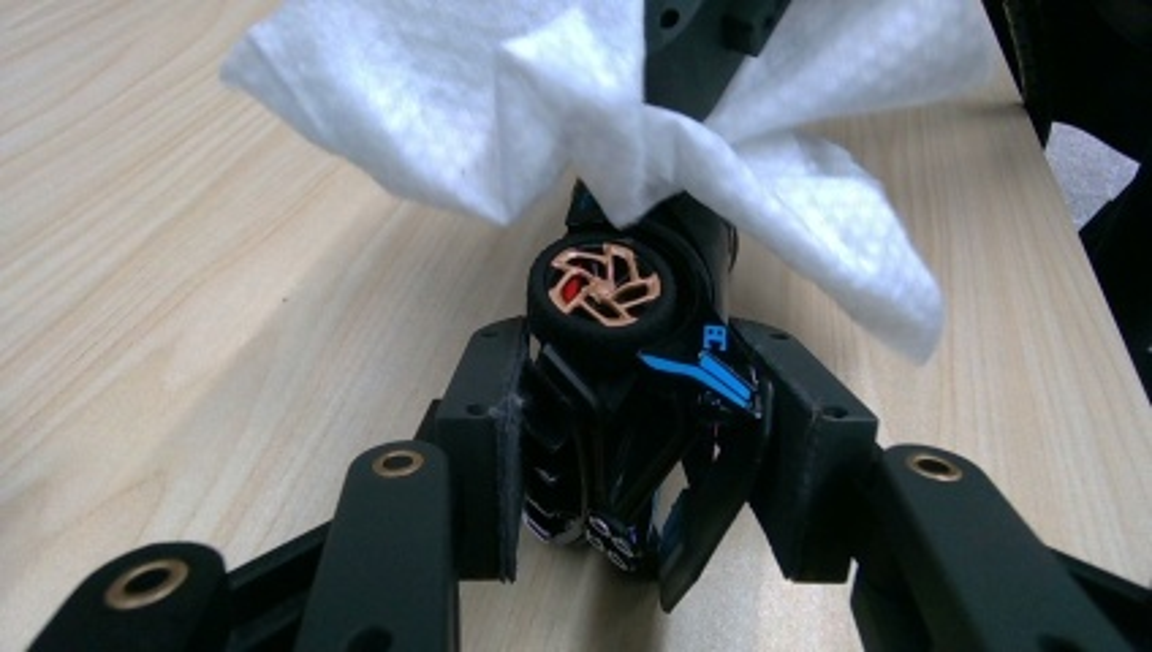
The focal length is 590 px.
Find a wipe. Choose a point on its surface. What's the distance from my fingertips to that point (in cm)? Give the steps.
Where the fingertips would meet: pixel (626, 365), depth: about 11.4 cm
Wipe: pixel (468, 96), depth: about 8.2 cm
Ahead = object depth - fingertip depth = 8.2 - 11.4 = -3.2 cm
Right of the fingertips: about -2.5 cm
Down from the fingertips: about -4.0 cm
Total distance = sqrt(ahead^2 + right^2 + down^2) = sqrt((-3.2)^2 + (-2.5)^2 + (-4.0)^2) = 5.7 cm
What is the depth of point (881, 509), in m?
0.066
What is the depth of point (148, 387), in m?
0.142
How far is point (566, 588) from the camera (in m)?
0.121
